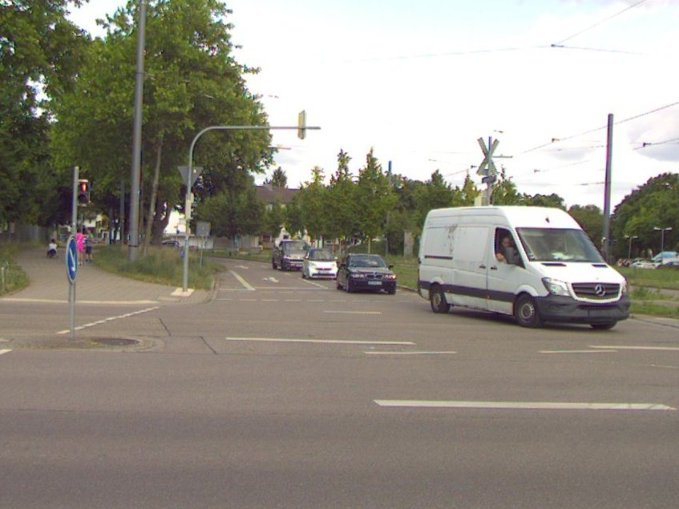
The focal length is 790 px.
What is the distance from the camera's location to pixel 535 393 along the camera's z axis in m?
8.44

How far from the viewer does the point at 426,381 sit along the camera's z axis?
873cm

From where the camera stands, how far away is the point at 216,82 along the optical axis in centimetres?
3745

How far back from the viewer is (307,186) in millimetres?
58574

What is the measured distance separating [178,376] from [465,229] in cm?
1204

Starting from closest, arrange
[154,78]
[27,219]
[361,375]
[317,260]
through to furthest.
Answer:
[361,375] < [154,78] < [317,260] < [27,219]

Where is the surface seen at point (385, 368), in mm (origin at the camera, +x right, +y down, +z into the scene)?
(490, 1262, 9381)

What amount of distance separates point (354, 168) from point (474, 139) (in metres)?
18.2

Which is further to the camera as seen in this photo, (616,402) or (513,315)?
(513,315)

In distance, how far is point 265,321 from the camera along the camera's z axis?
46.1ft

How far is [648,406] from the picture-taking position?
8013 millimetres

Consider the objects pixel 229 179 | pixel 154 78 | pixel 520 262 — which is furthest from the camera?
pixel 229 179

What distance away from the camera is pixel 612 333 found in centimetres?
1499

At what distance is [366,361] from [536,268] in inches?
311

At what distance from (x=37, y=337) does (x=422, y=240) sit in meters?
12.6

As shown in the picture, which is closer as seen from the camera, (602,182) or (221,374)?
(221,374)

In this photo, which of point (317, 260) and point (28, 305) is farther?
point (317, 260)

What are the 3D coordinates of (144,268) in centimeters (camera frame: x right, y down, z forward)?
(-729, 49, 2887)

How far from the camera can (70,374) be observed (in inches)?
308

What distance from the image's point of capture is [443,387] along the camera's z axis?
849 cm

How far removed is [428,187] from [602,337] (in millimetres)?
47760

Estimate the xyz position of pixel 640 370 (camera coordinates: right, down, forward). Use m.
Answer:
(3.53, 1.33, 10.23)

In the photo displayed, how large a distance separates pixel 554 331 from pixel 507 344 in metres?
2.65
